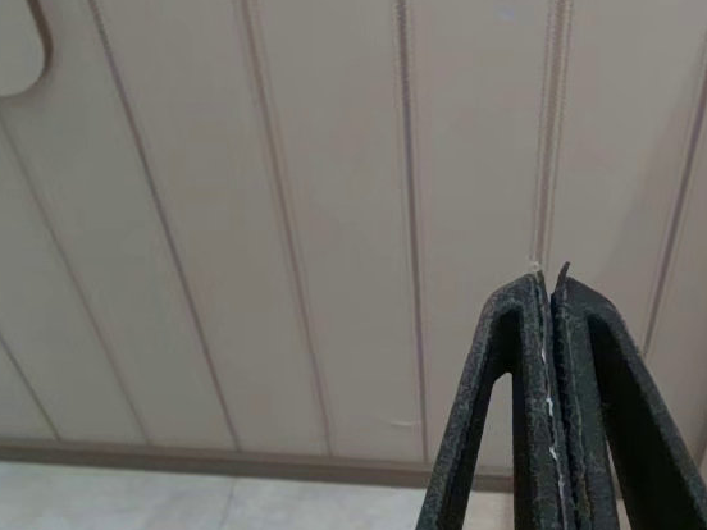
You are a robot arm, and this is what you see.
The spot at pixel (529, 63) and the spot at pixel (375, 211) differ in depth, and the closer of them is the spot at pixel (529, 63).
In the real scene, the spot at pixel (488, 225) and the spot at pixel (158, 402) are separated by 18.5in, point to point.
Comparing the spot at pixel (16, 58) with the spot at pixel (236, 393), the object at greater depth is the spot at pixel (236, 393).
